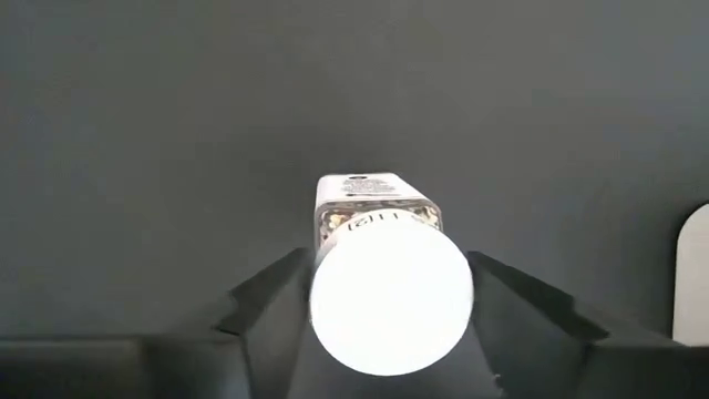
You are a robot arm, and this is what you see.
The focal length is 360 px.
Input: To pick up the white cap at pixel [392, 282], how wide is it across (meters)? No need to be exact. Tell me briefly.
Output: The span of the white cap at pixel [392, 282] from edge to edge is 0.04 m.
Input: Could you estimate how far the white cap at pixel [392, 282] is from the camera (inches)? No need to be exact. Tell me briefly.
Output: The camera sees the white cap at pixel [392, 282] at a depth of 4 in.
